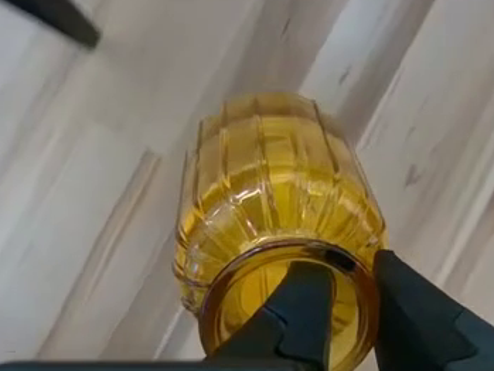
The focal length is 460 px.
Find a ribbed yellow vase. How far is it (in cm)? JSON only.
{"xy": [279, 208], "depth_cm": 10.2}
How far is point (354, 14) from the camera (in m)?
0.26
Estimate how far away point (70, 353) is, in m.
0.24
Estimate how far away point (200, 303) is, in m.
0.10
